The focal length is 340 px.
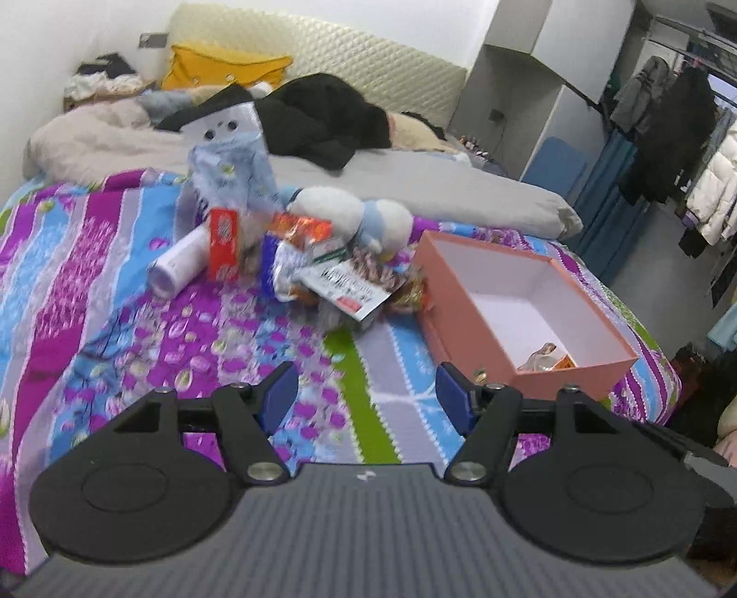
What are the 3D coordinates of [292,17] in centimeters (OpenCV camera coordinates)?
(-41.6, -149.5, 142.5)

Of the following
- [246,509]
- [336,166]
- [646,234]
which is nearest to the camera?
[246,509]

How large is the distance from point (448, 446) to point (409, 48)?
2.124 meters

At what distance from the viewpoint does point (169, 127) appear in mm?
755

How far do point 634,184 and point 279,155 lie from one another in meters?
1.689

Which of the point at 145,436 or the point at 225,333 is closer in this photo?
the point at 145,436

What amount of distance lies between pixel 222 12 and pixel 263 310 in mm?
1832

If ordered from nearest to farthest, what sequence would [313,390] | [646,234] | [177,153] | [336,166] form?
[313,390]
[177,153]
[336,166]
[646,234]

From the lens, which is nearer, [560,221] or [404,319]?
[404,319]

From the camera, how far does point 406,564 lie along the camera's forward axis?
0.038m

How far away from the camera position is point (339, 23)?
156.0 cm

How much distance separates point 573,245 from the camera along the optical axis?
244.3 cm

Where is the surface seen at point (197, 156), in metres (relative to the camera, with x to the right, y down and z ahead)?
(-0.287, -0.223, 0.501)

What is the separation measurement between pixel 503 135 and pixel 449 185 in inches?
62.67

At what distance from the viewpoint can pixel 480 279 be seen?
0.667m

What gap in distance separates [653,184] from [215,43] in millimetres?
2394

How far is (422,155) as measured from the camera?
1.138 m

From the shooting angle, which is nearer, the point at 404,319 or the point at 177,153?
the point at 404,319

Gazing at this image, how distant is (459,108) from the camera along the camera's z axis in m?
2.076

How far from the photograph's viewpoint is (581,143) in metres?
1.983

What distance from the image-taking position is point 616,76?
165.1 centimetres

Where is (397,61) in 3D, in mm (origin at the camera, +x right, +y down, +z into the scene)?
(175, -1364, 1745)

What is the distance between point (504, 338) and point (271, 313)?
409 mm
